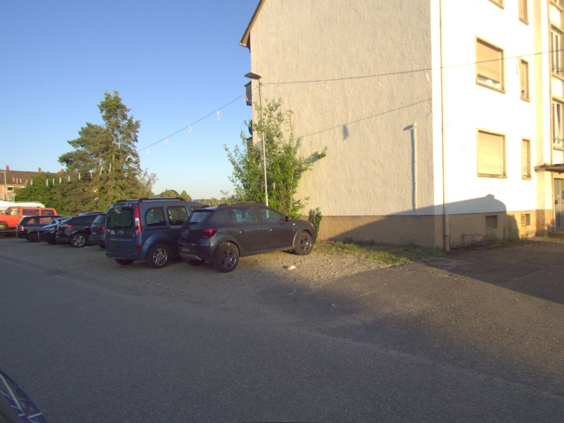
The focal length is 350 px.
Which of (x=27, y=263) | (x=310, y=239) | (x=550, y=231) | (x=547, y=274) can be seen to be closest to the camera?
(x=547, y=274)

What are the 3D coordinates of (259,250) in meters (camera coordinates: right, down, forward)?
(-0.56, 0.95, 8.94)

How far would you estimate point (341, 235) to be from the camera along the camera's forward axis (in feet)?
40.9

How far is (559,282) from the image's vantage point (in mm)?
5652

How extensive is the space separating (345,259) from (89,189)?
195ft

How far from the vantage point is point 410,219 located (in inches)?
397

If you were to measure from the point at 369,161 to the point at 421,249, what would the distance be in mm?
3364

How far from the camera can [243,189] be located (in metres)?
13.4

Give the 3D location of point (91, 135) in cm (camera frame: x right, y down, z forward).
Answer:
(-3185, -1239, 5911)

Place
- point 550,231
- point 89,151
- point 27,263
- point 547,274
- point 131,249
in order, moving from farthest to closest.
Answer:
point 89,151, point 550,231, point 27,263, point 131,249, point 547,274

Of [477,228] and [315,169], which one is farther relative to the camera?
[315,169]

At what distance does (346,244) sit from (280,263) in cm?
324

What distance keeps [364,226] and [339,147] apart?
288cm

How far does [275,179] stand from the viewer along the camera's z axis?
1278 cm

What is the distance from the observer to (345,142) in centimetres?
1207

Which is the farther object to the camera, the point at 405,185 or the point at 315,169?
the point at 315,169

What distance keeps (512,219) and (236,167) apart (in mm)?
9908

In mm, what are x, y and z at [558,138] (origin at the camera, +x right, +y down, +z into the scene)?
(10991, -2831, 13888)

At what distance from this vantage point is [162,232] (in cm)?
939

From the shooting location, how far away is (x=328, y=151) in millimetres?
12837

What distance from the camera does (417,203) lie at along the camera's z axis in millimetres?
9845

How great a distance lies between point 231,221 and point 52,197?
79935mm
